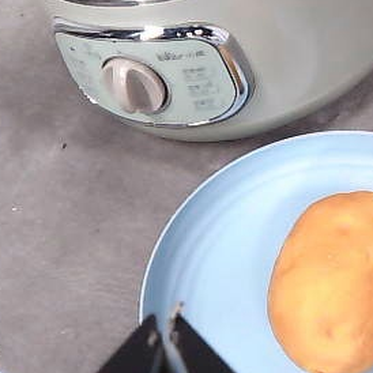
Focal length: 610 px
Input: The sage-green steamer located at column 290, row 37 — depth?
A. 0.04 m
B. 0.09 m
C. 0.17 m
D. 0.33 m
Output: D
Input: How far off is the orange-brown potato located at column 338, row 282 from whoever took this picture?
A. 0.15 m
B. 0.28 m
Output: B
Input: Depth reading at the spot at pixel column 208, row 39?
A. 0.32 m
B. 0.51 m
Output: A
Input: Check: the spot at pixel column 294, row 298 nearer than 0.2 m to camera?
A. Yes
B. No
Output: B
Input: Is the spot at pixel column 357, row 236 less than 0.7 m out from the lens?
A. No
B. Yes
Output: B
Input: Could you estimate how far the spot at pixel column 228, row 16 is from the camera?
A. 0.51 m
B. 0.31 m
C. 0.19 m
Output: B
